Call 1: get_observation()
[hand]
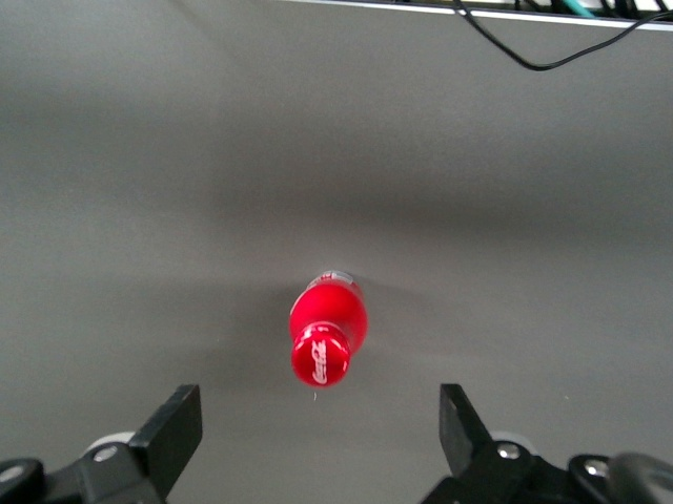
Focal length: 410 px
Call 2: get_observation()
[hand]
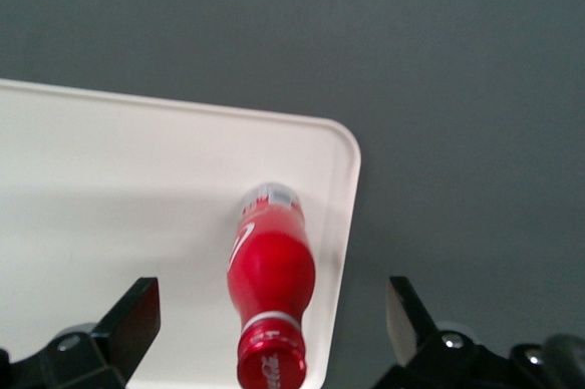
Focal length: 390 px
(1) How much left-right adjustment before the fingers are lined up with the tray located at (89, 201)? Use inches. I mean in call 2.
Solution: left 5.8 inches
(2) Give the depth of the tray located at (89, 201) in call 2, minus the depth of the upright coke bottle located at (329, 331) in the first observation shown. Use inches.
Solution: 3.5 inches
